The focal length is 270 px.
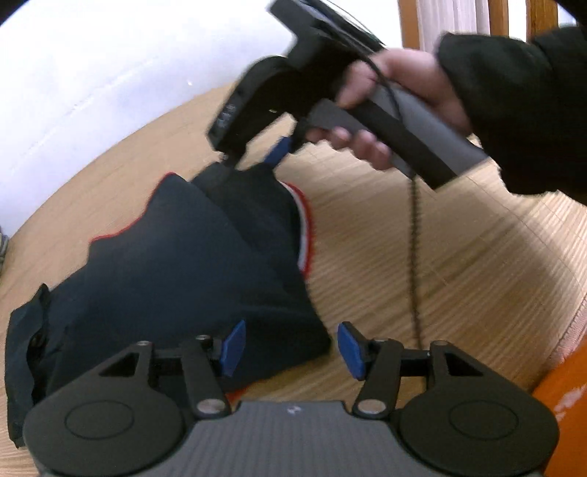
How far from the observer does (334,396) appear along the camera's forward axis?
0.172m

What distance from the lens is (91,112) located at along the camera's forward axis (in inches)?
19.33

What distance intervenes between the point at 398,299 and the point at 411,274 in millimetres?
25

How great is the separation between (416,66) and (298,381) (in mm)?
240

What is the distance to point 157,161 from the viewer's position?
390 millimetres

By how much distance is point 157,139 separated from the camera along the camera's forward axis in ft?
1.465

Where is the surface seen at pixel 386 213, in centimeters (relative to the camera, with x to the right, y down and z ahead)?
(8.7, -4.5, 25.1)

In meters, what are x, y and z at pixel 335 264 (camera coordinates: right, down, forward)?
(0.034, 0.003, 0.232)

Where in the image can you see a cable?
(415, 257)

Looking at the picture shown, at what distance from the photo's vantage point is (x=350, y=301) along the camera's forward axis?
211 mm

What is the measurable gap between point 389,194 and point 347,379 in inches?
7.22

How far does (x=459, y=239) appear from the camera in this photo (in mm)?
219

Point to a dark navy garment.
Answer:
[183, 279]

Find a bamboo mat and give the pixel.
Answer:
(459, 279)

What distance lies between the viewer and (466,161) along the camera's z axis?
0.457 ft

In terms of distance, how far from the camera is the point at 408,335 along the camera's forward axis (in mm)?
185

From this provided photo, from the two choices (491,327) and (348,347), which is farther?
(491,327)

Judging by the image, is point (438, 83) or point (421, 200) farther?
point (421, 200)

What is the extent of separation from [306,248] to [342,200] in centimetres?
7.0

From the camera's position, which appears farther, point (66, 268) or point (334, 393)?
point (66, 268)
